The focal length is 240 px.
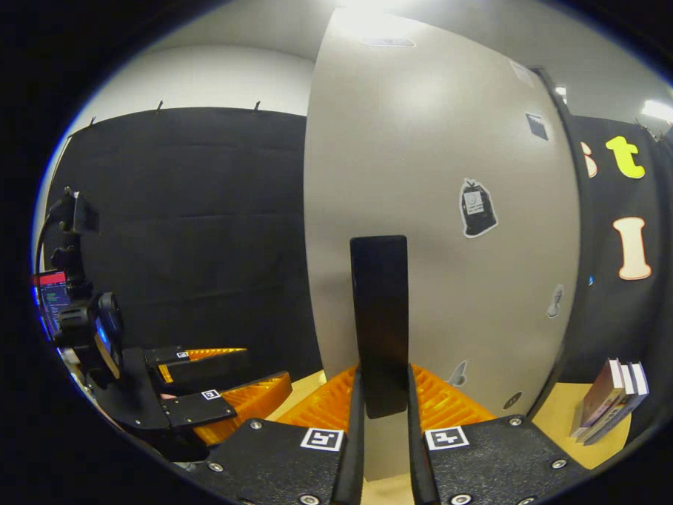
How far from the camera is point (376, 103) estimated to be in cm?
13.3

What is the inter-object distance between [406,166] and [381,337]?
0.384 ft

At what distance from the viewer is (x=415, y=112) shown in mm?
136

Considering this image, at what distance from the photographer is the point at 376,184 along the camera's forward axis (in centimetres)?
13.6

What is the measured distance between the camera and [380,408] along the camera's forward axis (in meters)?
0.121

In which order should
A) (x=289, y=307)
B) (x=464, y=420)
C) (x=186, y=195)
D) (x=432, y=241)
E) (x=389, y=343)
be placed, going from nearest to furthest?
(x=464, y=420) → (x=389, y=343) → (x=432, y=241) → (x=186, y=195) → (x=289, y=307)

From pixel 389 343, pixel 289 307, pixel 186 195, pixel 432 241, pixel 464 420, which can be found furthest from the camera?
pixel 289 307

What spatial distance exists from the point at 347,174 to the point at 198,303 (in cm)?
68.5

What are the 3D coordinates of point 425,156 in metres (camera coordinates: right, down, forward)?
(0.056, -0.074, 0.139)

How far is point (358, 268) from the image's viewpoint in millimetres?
111

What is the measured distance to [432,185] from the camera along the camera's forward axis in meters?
0.141

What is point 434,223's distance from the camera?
14.3 cm

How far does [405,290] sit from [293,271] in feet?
2.396

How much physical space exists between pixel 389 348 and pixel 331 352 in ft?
0.133

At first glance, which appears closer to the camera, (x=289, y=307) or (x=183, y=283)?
(x=183, y=283)

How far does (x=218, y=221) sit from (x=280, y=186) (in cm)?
25.3

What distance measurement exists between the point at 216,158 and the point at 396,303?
767 millimetres

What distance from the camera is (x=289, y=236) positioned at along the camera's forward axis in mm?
809

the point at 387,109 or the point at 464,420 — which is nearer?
the point at 464,420

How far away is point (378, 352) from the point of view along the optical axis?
0.116 m

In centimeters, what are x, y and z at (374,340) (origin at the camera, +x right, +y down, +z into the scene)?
(1.9, 5.3, 11.5)

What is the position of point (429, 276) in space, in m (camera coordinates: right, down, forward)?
(0.059, 0.018, 0.143)

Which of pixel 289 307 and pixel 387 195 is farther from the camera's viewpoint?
pixel 289 307
